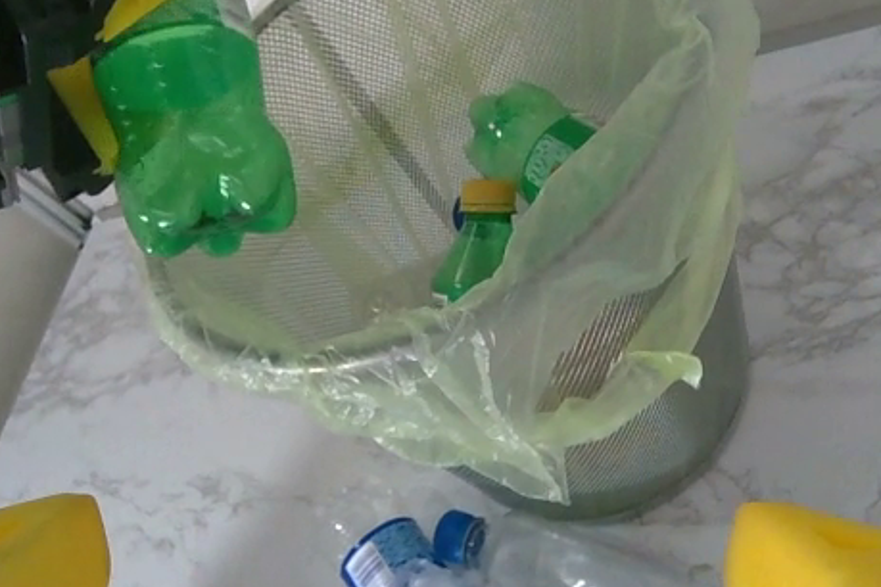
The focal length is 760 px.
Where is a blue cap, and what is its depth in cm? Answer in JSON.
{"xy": [461, 530], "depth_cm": 45.2}
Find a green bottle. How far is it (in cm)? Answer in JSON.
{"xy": [524, 131], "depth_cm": 40.9}
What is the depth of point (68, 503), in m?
0.087
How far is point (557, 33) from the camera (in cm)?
41.4
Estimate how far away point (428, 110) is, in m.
0.476
